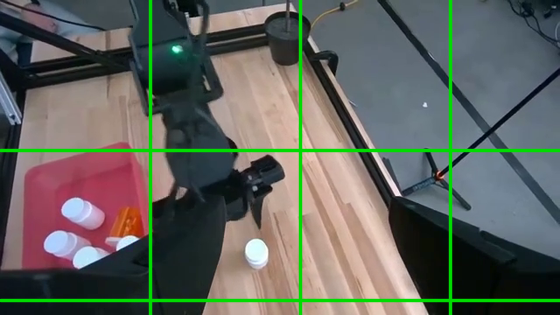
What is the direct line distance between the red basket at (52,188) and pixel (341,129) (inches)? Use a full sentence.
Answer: The 3D distance between the red basket at (52,188) and pixel (341,129) comes to 24.9 inches.
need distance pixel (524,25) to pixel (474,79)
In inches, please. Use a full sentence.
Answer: As the crow flies, pixel (524,25) to pixel (474,79) is 36.9 inches.
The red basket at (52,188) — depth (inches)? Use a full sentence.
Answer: Measured from the camera, the red basket at (52,188) is 22.3 inches away.
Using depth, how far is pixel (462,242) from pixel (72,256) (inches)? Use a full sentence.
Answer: The distance separating pixel (462,242) and pixel (72,256) is roughly 23.6 inches.
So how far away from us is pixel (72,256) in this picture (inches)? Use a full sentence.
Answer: Measured from the camera, pixel (72,256) is 19.0 inches away.
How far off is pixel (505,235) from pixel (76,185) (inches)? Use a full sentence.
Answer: Taking depth into account, pixel (76,185) and pixel (505,235) are 72.3 inches apart.
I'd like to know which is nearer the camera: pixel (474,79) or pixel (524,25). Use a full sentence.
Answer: Between pixel (474,79) and pixel (524,25), the lens is nearest to pixel (474,79).
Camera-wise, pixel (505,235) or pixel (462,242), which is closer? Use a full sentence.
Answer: Of pixel (505,235) and pixel (462,242), the lower depth value goes to pixel (462,242).
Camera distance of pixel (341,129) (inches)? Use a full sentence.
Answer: The depth of pixel (341,129) is 27.2 inches.
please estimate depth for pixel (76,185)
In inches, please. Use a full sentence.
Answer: The distance from the camera to pixel (76,185) is 23.0 inches.
